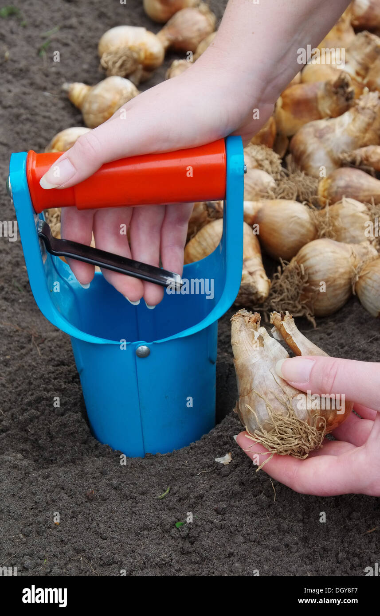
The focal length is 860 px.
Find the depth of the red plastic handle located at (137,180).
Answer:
47.1 centimeters
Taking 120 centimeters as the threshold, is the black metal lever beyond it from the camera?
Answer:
No
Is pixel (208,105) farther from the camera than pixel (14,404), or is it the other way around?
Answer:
Pixel (14,404)
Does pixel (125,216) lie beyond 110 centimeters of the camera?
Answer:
No
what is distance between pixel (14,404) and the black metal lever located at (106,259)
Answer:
13.0 centimeters
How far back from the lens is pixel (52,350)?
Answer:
62.6 centimeters
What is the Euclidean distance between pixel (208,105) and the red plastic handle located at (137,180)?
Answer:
5.9 centimeters
